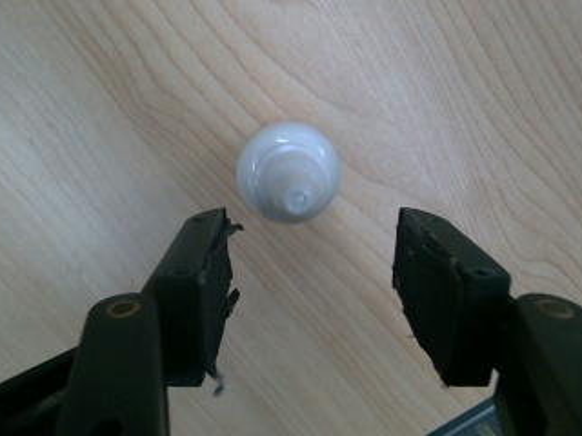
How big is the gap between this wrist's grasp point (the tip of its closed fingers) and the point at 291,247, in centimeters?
6.0

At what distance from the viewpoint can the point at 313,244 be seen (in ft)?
0.564

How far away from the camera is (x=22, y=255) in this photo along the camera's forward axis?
0.166 m

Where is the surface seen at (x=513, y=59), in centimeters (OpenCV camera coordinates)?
(8.8, -6.3, 15.7)

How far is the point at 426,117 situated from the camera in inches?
6.35

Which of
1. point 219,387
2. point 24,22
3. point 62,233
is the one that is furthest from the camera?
point 219,387

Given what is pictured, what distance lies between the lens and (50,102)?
0.499 feet

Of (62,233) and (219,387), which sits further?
(219,387)

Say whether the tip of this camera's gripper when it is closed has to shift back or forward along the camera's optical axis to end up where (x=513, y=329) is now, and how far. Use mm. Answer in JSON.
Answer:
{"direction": "back", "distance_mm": 45}

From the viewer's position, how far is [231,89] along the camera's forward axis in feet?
0.507

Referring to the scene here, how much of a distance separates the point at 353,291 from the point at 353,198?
42 millimetres

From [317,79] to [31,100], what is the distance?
11.2 cm

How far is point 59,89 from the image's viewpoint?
15.1cm

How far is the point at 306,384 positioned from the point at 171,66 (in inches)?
6.01

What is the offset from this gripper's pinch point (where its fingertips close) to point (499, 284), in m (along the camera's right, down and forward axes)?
(0.031, 0.005, -0.042)

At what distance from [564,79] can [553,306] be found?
0.133 m

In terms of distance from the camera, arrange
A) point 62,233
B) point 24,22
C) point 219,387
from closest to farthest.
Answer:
point 24,22, point 62,233, point 219,387

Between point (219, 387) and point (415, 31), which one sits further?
point (219, 387)

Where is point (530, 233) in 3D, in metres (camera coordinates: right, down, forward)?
(0.105, 0.007, 0.176)

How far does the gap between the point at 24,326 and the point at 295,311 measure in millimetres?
122

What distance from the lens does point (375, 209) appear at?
0.170 m

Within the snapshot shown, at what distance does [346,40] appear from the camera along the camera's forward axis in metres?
0.152

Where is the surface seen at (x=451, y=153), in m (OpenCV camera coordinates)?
(0.067, -0.027, 0.165)

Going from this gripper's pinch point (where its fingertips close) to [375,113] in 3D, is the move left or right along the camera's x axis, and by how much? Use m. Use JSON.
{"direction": "right", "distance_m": 0.028}

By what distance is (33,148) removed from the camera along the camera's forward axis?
15.6 cm

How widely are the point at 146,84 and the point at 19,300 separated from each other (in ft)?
0.365

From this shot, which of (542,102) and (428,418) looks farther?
(428,418)
